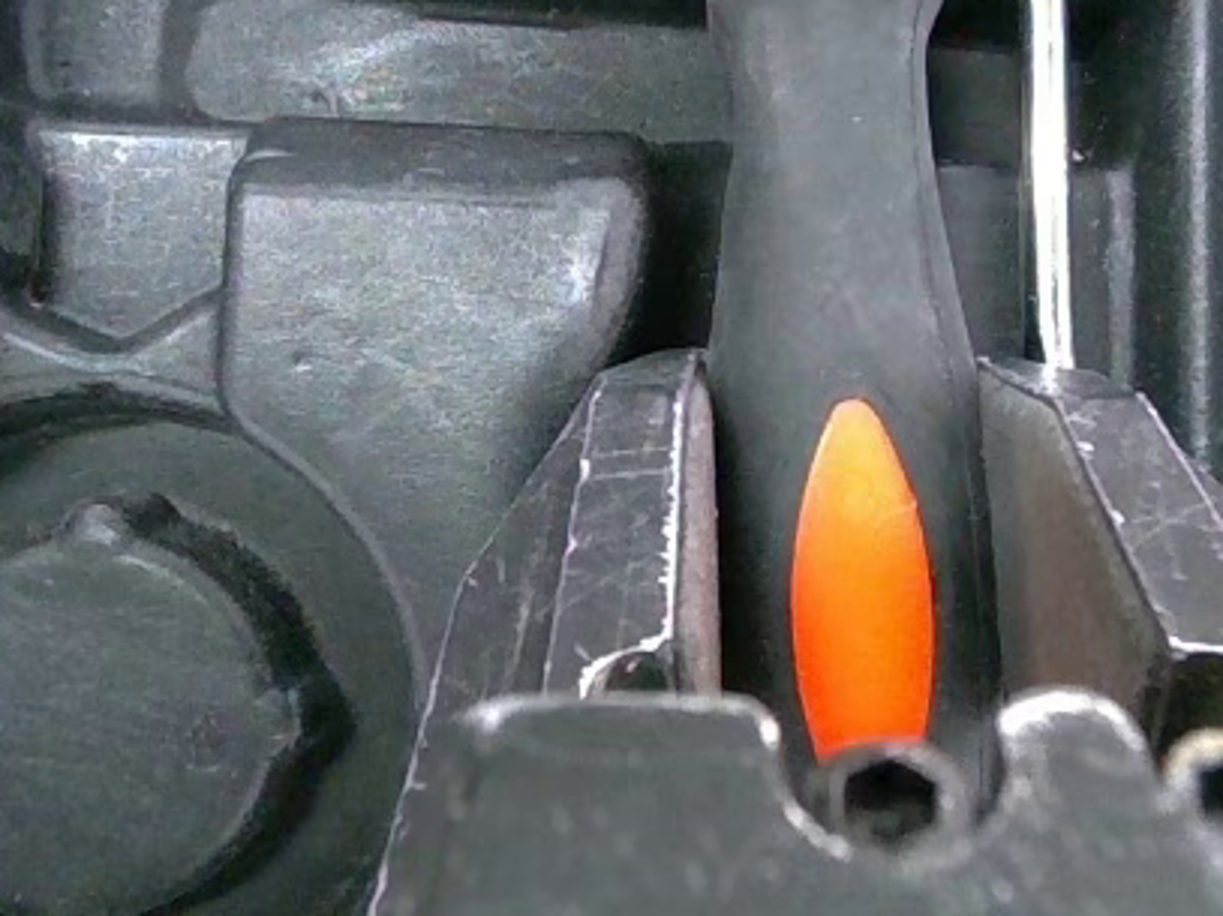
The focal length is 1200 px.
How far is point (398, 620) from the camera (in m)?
0.095
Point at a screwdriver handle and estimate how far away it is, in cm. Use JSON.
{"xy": [839, 454], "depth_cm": 8.5}
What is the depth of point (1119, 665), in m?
0.065
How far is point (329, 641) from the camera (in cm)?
9.9
